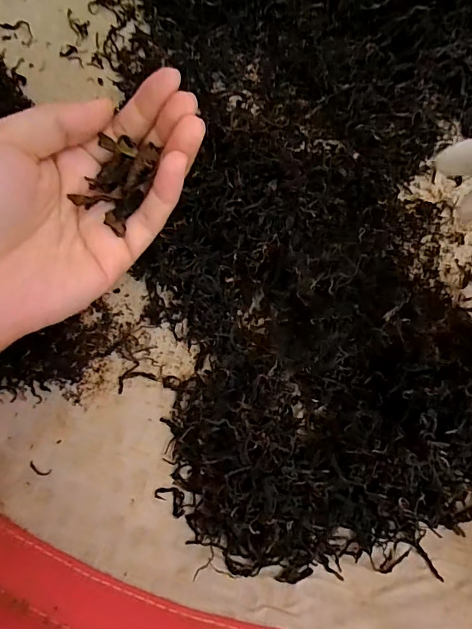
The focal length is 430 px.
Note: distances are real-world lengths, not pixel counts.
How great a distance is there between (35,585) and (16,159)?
0.204 metres

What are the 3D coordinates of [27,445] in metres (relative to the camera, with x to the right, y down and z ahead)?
(-0.123, 0.078, 0.252)

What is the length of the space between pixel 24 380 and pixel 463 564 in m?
0.278

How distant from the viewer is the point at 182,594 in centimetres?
22.6

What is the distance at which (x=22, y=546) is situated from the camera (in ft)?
0.738

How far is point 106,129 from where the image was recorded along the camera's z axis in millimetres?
201

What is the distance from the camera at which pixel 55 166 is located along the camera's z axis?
0.192 metres

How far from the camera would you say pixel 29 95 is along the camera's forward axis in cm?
29.4

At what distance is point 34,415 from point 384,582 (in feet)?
0.734

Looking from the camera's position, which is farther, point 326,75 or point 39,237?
point 326,75

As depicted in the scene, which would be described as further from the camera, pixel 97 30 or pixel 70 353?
pixel 97 30

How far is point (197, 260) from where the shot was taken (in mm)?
262

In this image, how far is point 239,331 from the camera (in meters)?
0.260

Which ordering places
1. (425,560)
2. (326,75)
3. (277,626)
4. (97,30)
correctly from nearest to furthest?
1. (277,626)
2. (425,560)
3. (326,75)
4. (97,30)

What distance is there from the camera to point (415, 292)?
0.269 m

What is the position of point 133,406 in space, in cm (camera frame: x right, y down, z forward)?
(-6.3, 5.7, 26.2)

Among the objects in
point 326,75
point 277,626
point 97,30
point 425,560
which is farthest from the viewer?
point 97,30

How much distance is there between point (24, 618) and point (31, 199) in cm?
19.6

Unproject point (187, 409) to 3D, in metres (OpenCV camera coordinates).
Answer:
(-0.029, 0.058, 0.259)

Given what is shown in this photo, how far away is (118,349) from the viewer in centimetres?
26.7

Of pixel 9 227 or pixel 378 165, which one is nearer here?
pixel 9 227

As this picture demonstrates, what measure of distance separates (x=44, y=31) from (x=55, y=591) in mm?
355

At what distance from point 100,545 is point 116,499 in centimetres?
2.4
